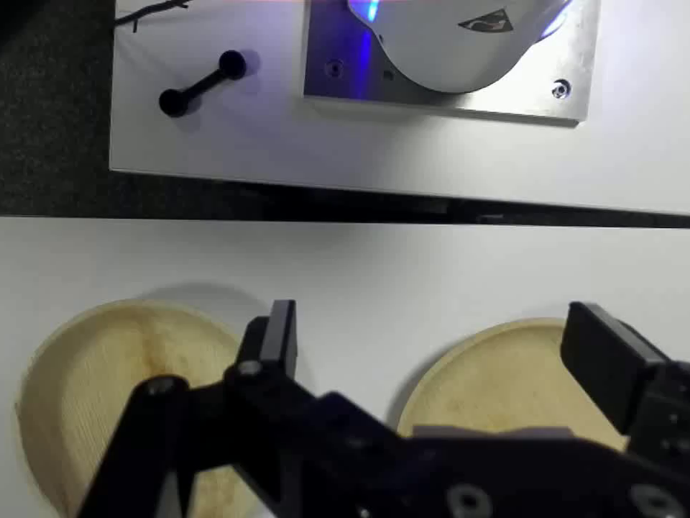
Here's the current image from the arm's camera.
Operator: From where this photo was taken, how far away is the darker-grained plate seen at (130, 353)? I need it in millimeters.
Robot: The camera is 500 mm from the darker-grained plate seen at (130, 353).
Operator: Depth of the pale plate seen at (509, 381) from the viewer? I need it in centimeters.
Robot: About 49.1 cm.
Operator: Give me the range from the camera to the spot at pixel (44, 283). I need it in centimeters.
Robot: About 49.6 cm.
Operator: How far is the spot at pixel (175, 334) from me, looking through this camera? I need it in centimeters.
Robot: Roughly 49.8 cm from the viewpoint.
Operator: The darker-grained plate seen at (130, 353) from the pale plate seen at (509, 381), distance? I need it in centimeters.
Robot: It comes to 35.9 cm.
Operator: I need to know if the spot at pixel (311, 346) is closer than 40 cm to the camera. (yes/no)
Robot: no
